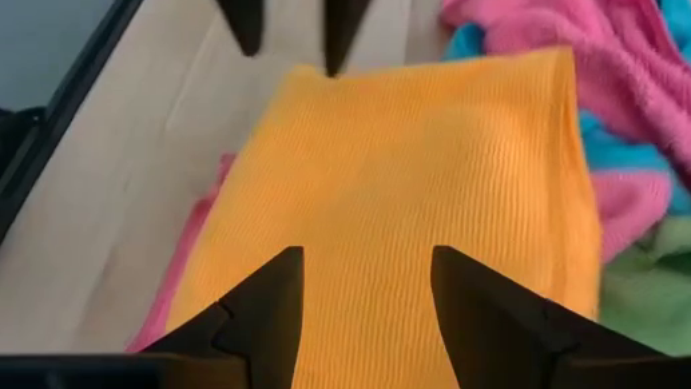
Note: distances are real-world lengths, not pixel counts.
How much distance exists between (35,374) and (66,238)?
0.723 ft

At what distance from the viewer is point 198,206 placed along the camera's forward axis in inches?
8.53

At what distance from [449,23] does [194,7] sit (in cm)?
18.6

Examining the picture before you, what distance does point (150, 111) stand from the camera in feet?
0.863

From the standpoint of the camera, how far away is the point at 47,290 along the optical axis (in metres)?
0.204

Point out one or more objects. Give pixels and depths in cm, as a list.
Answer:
- cloth (417, 199): 17.7 cm

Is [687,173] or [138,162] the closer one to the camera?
[687,173]

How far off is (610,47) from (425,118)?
0.117 m

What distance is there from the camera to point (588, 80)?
23.8 centimetres

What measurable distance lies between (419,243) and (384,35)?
19.2 centimetres

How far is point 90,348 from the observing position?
7.57 inches

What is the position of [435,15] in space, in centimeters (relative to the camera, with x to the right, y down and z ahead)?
(6.6, -13.3, 31.9)

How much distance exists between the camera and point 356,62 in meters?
0.291

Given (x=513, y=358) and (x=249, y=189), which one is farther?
(x=249, y=189)

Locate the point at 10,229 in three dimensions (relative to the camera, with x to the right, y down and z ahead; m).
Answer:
(-0.176, 0.018, 0.219)

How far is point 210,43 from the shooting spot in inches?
11.63

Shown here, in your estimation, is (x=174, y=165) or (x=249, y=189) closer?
(x=249, y=189)

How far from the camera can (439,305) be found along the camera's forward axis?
102mm
